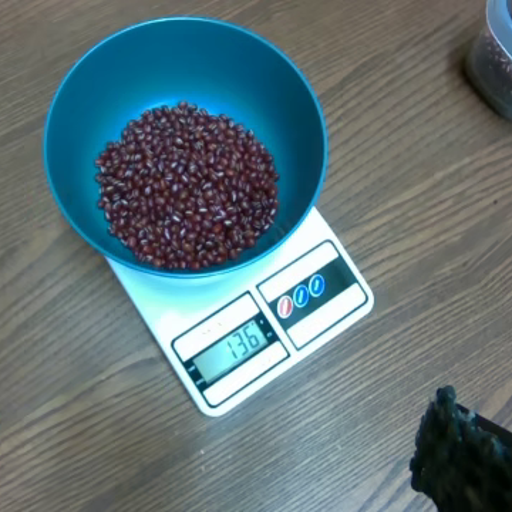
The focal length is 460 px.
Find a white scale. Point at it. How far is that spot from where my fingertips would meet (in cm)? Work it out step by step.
Where the fingertips would meet: at (203, 420), depth ≈ 9.5 cm
White scale: at (239, 322), depth ≈ 32.9 cm
Forward = object depth - fingertip depth = 32.9 - 9.5 = 23.4 cm
Right of the fingertips ≈ 2.4 cm
Down from the fingertips ≈ 1.3 cm
Distance = √(forward² + right² + down²) = √(23.4² + 2.4² + 1.3²) = 23.6 cm
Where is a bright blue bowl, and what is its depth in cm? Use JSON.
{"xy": [192, 59], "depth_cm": 31.6}
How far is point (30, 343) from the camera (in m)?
0.338
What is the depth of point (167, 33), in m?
0.297
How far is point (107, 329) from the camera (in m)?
0.343
